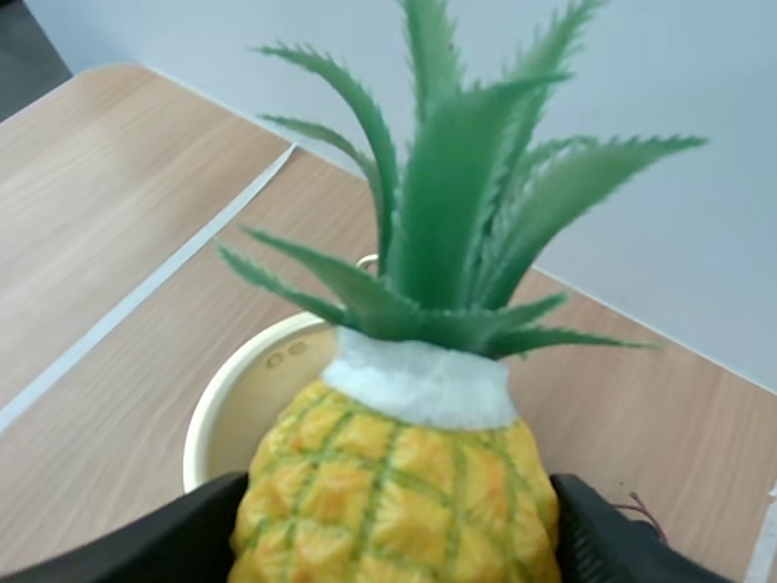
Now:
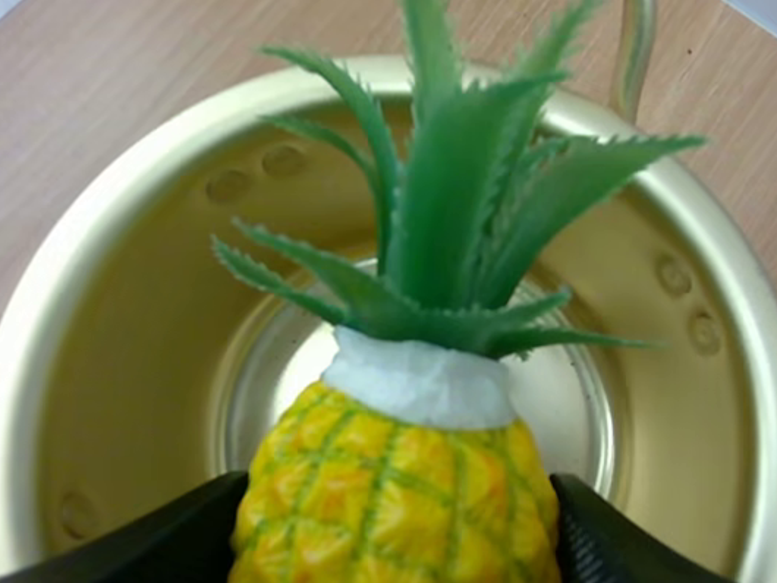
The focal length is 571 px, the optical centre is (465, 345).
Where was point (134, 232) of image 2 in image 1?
[244, 376]
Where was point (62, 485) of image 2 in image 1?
[215, 476]
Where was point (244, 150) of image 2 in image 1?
[285, 342]
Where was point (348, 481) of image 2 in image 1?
moved
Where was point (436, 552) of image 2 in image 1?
moved
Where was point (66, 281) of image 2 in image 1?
[221, 395]
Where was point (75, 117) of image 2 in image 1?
[186, 335]
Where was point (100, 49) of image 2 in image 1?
[198, 302]
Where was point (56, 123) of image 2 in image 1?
[176, 339]
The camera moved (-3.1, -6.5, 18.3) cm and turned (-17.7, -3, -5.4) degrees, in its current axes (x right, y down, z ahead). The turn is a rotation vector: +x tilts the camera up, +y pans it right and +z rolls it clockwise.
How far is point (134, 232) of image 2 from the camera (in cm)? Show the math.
Same point in image 1: (244, 376)
Lens distortion: small
Corrected for the turn = (244, 376) rotated by (17.7, 3, 5.4) degrees = (277, 177)
Disparity in x = 277 - 134 = 143 px
Pixels from centre = 277 - 465 = -188 px
Depth = (focal length * move right - pixels from centre * move ahead) / disparity = (571 * (-3.1) - (-188) * 18.3) / 143 = (-1770.1 - (-3440.4)) / 143 = 1670.3 / 143 = 11.7 cm
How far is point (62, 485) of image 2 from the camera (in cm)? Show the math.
Same point in image 1: (215, 476)
Lens distortion: small
Corrected for the turn = (215, 476) rotated by (17.7, 3, 5.4) degrees = (251, 275)
Disparity in y = 275 - 485 = -210 px
Pixels from centre = 275 - 345 = -70 px
Depth = (focal length * move down - pixels from centre * move ahead) / disparity = (571 * (-6.5) - (-70) * 18.3) / (-210) = (-3711.5 - (-1281)) / (-210) = -2430.5 / (-210) = 11.6 cm
